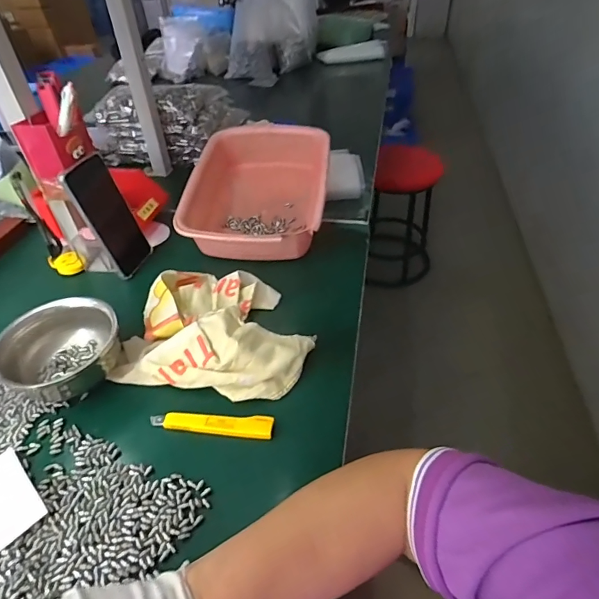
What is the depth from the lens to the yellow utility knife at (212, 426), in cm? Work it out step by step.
Opposite edges: (150, 422), (273, 427)
Actual span across the line of sight ≈ 12.8 cm
Span in the image = sqrt((273 - 150)^2 + (427 - 422)^2) = 123 px
Focal length ≈ 410 px
Depth = focal length * actual span / span in the image = 410 * 12.8 / 123 = 42.7 cm
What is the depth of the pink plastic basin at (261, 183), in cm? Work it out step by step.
Opposite edges: (177, 204), (325, 203)
Actual span across the line of sight ≈ 24.2 cm
Span in the image = sqrt((325 - 177)^2 + (204 - 203)^2) = 148 px
Depth = focal length * actual span / span in the image = 410 * 24.2 / 148 = 67.0 cm
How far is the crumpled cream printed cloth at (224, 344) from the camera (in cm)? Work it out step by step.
Opposite edges: (143, 319), (314, 347)
Actual span across the line of sight ≈ 21.2 cm
Span in the image = sqrt((314 - 143)^2 + (347 - 319)^2) = 173 px
Depth = focal length * actual span / span in the image = 410 * 21.2 / 173 = 50.2 cm
